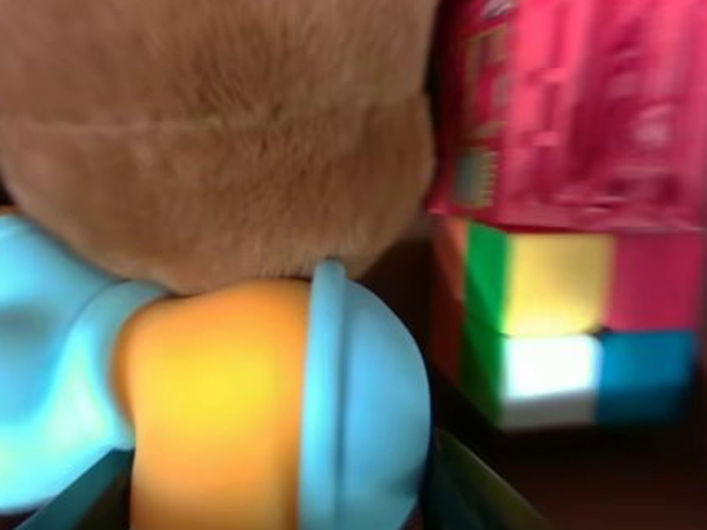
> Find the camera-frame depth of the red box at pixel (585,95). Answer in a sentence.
Seen from the camera, the red box at pixel (585,95) lies at a depth of 10.4 cm.
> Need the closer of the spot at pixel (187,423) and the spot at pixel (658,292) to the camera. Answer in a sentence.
In this photo, of the spot at pixel (187,423) and the spot at pixel (658,292), the one closer to the camera is the spot at pixel (187,423).
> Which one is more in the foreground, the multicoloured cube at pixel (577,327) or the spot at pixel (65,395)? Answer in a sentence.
Looking at the multicoloured cube at pixel (577,327) and the spot at pixel (65,395), what sits nearer the lens is the spot at pixel (65,395).
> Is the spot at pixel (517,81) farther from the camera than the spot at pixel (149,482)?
yes
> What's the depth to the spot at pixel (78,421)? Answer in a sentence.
The photo places the spot at pixel (78,421) at a depth of 8.1 cm.
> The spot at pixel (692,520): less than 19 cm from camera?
yes
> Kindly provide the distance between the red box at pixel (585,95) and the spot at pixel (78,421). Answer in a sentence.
distance from the red box at pixel (585,95) to the spot at pixel (78,421) is roughly 10.6 cm
